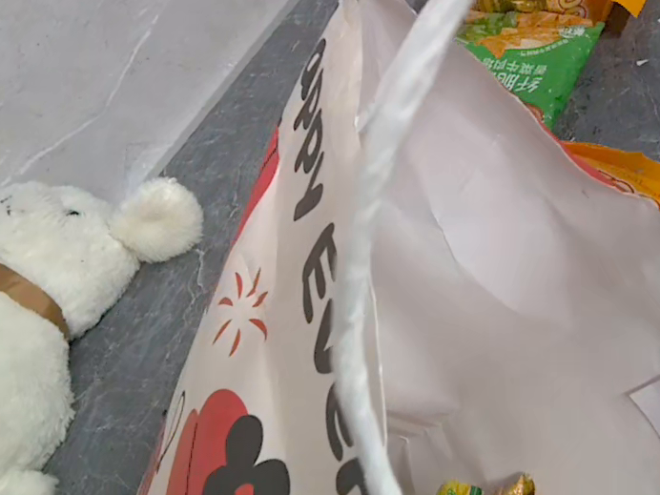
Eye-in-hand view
What is the true 3D distance from the spot at pixel (235,454) to the spot at pixel (67,69)? Tell me briefly.
Roughly 50.4 cm.

Answer this for the image: the spot at pixel (67,69) closer to the camera than the spot at pixel (175,459)? (yes/no)
No

How far away does the spot at pixel (235,454) sit from the point where this was shot? Tell me briefly.
Close to 14.2 cm.

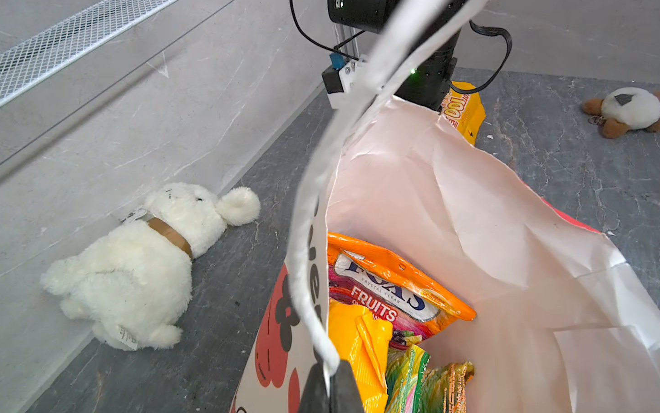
What is the true 3D distance from the spot at pixel (252,41) to the spot at pixel (549,49)? Tell me briefly.
Roughly 56.7 cm.

Answer this for the image: the spot at pixel (549,49) closer to the camera than the spot at pixel (648,287)? (yes/no)
No

How far away does the spot at pixel (117,131) sit from the point where this was shot? Tell me briefly.
Close to 43.7 cm.

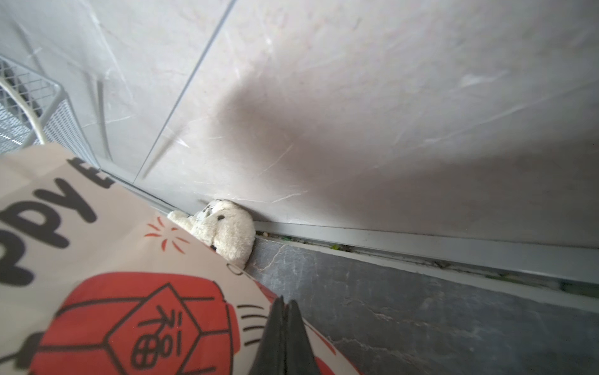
What is the true 3D distance from the spot at pixel (468,116) to the spot at pixel (507,28)? Tell me briefly.
Roughly 3.5 cm.

Answer this for the image: the spot at pixel (279,23) closer to the camera than the spot at pixel (430,237)? (yes/no)
Yes

How far away does the spot at pixel (496,184) sit from the point where this was shot? Tell me briefly.
Close to 12.9 cm.

